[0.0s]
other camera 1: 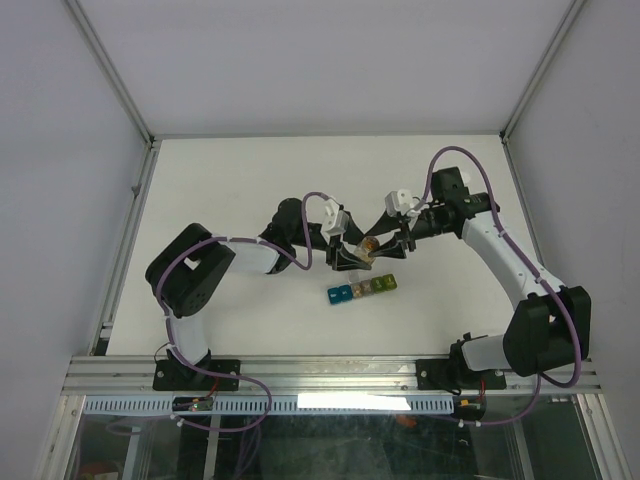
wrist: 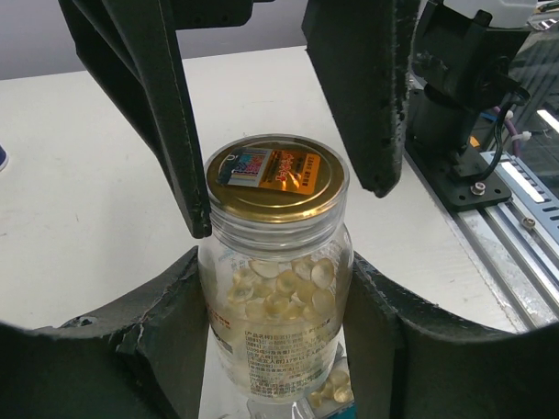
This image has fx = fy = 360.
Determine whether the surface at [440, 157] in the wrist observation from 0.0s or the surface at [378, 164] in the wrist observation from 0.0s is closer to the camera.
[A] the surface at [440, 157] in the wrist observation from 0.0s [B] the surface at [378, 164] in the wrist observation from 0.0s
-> B
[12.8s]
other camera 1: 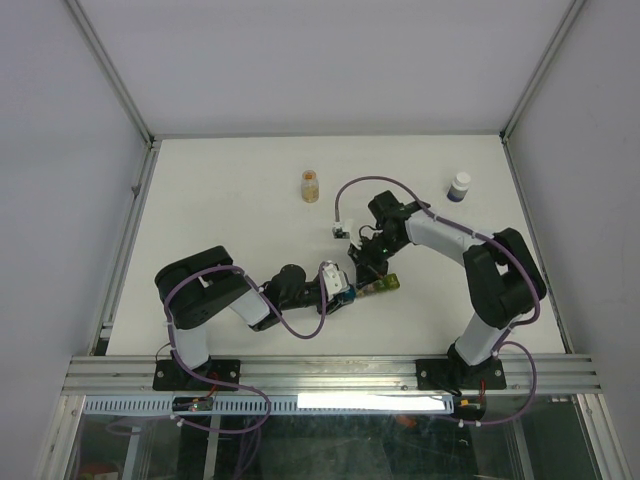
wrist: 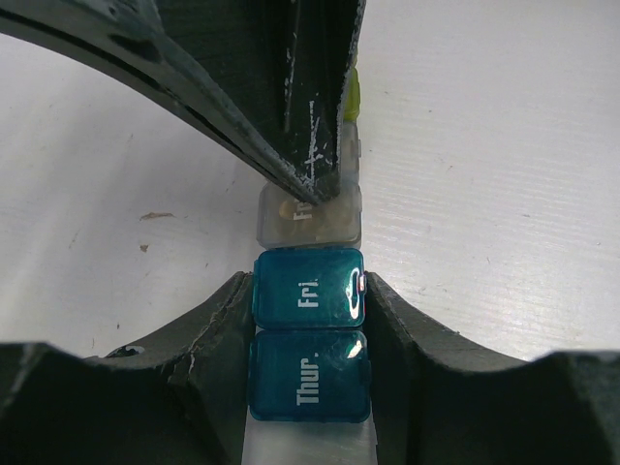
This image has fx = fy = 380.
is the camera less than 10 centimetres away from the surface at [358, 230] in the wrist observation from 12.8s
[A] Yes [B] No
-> B
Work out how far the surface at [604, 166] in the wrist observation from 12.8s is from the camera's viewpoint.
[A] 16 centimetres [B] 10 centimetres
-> A
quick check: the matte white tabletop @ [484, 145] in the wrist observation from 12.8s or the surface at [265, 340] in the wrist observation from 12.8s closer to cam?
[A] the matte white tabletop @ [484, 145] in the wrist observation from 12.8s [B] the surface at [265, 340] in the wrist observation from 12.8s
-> B
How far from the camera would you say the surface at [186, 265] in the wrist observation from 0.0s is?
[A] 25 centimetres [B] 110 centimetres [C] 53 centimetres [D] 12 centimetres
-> D
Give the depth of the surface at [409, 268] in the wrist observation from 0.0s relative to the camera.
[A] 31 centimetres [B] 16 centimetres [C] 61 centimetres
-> A
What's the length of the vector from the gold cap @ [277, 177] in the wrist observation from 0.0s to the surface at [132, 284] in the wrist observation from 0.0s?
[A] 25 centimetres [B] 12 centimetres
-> A
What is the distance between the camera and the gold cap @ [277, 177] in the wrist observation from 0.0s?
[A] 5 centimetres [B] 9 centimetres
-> B
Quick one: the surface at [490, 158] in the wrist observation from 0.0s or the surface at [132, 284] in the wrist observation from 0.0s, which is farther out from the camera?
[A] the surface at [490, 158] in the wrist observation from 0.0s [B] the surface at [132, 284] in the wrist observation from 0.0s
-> A
